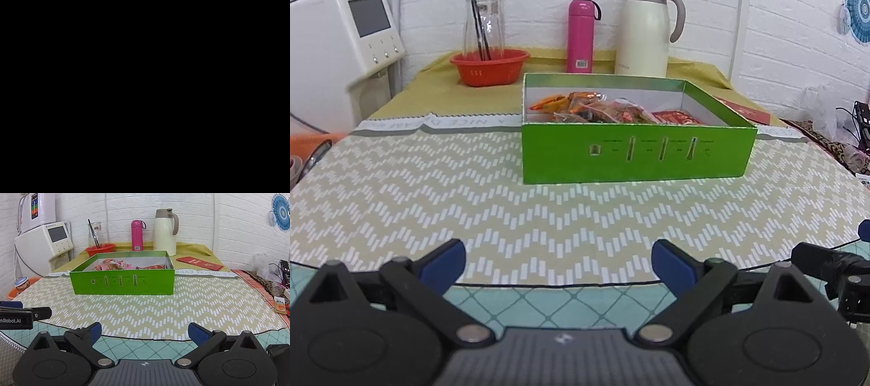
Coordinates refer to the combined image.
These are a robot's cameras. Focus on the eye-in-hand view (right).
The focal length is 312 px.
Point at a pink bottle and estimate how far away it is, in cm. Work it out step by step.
Location: (581, 36)
Edge pixels: (567, 35), (594, 36)
Span in pixels = sqrt((594 - 567)^2 + (36 - 35)^2) = 27 px
Physical span: about 6.4 cm
Depth = focal length * physical span / span in pixels = 312 * 6.4 / 27 = 74.0 cm
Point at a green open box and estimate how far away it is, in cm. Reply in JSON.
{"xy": [636, 153], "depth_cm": 31.9}
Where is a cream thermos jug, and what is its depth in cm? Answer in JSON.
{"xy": [647, 28], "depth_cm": 65.0}
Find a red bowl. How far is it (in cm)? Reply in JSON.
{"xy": [490, 64], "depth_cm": 59.9}
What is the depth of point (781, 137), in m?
0.492
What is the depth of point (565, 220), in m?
0.279
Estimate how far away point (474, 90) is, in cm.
61.5
